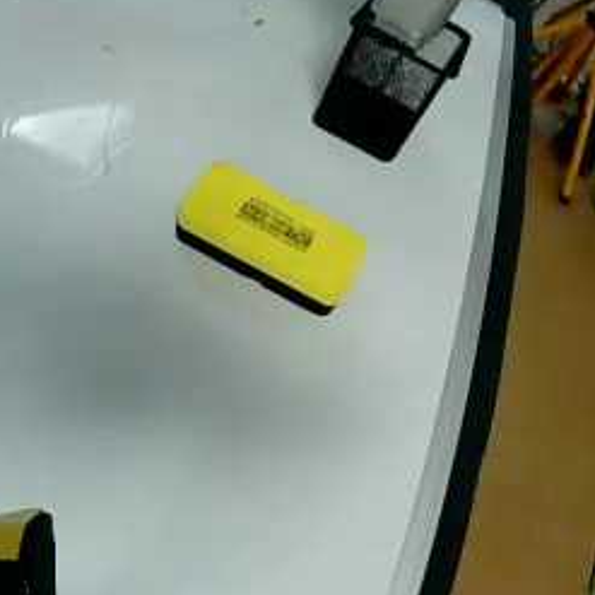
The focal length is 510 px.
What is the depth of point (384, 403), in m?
0.30
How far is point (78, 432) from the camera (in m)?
0.23
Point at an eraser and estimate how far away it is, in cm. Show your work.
Location: (268, 234)
Opposite edges: (187, 192), (355, 283)
Span in the image = √((355 − 187)² + (283 − 192)²) = 191 px
Real span ≈ 11.5 cm
Distance from the camera = focal length × real span / span in the image = 510 × 11.5 / 191 = 30.7 cm
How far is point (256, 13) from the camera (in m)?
0.42
